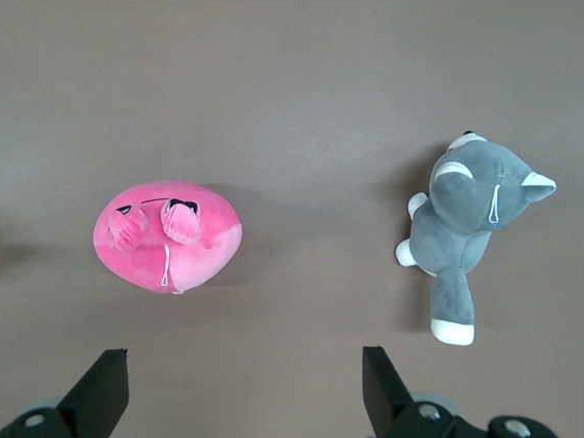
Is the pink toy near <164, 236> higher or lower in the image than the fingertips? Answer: In the image, the pink toy near <164, 236> appears higher than the fingertips.
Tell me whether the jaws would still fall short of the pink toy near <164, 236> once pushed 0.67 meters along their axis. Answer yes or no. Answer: no
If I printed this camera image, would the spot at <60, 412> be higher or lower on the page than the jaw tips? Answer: The spot at <60, 412> is lower in the camera image.
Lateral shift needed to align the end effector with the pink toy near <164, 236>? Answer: For the fingers to line up with the pink toy near <164, 236>, the hand should shift 0.109 meters left.
